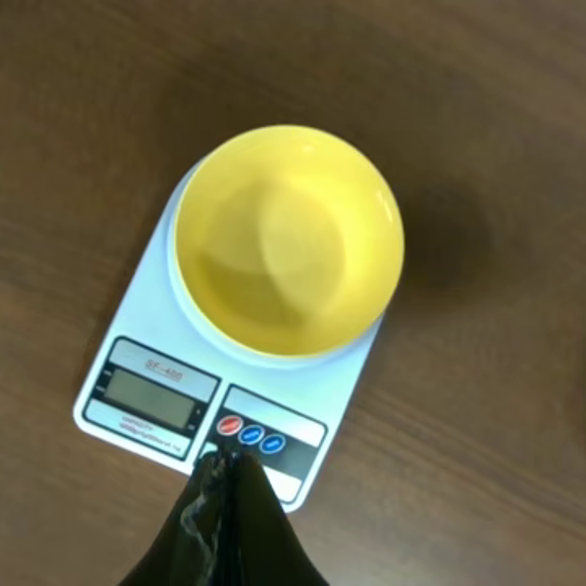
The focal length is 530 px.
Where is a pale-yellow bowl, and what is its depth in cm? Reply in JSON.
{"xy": [287, 244], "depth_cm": 31.2}
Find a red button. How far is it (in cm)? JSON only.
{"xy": [230, 427], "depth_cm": 32.3}
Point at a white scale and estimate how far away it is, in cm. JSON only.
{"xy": [145, 352], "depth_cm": 31.6}
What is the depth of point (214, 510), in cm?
7.1
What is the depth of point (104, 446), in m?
0.330
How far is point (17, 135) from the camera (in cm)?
33.6
